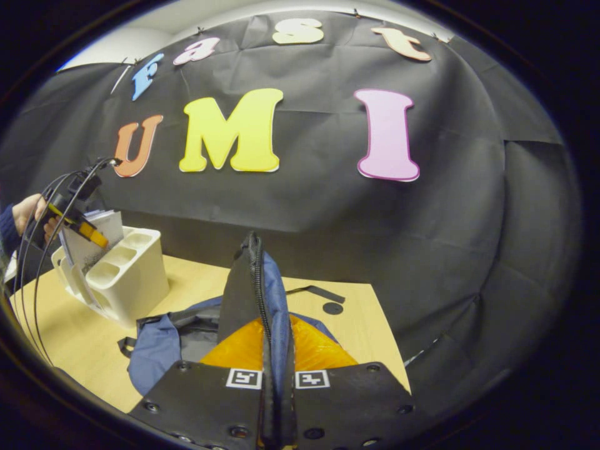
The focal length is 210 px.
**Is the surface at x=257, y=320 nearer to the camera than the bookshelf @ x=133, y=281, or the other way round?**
The surface at x=257, y=320.

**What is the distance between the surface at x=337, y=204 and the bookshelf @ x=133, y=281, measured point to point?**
Around 535 mm.

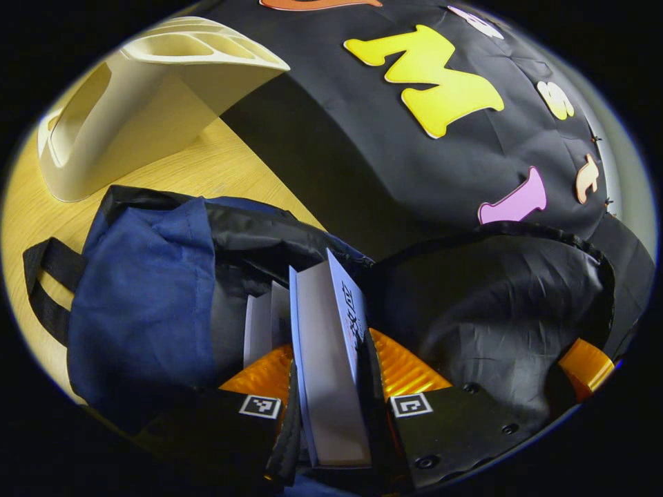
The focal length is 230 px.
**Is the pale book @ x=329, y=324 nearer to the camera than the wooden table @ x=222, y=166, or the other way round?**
The pale book.

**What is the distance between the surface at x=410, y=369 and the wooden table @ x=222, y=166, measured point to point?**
Around 368 mm.

